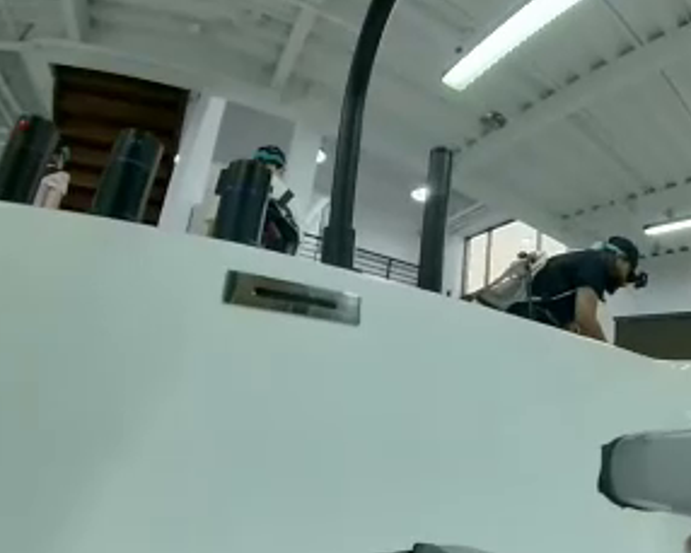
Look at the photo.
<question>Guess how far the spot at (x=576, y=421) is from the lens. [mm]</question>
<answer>383mm from the camera.</answer>
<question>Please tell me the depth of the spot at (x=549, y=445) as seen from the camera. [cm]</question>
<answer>Roughly 35.4cm from the viewpoint.</answer>
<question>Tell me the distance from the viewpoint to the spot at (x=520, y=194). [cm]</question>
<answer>403.2cm.</answer>
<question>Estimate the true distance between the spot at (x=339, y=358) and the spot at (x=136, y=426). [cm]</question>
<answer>Best guess: 15.8cm.</answer>
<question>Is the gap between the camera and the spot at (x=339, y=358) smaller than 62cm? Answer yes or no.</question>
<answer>Yes</answer>
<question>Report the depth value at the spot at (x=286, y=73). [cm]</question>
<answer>Maybe 280.3cm.</answer>
